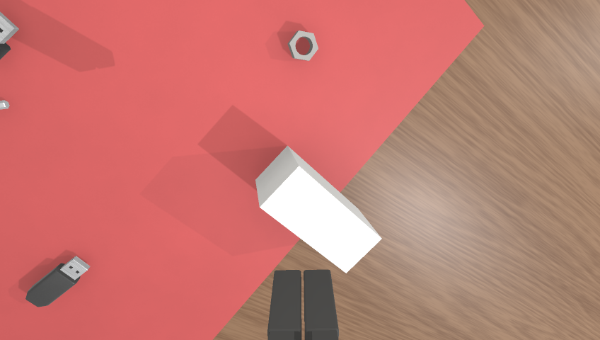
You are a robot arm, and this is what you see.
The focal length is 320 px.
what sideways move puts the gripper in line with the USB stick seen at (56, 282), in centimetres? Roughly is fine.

left by 17 centimetres

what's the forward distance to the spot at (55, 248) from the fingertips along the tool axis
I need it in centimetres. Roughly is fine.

around 8 centimetres

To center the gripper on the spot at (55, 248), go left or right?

left

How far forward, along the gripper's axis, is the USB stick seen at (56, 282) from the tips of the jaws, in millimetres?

around 74 millimetres

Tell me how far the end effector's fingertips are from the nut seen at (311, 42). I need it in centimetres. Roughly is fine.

around 14 centimetres

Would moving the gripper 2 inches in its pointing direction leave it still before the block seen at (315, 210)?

yes

